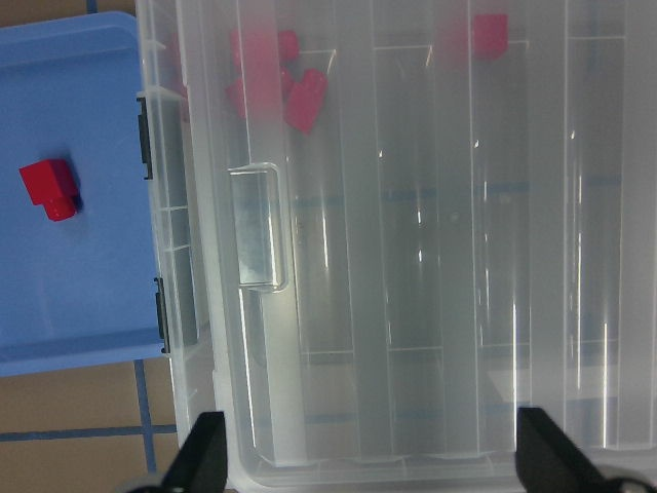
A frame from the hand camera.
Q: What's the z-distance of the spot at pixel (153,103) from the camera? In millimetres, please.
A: 291 millimetres
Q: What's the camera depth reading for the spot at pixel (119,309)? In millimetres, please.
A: 496 millimetres
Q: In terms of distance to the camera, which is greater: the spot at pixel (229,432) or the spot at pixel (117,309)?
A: The spot at pixel (117,309)
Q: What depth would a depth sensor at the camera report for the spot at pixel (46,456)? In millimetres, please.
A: 521 millimetres
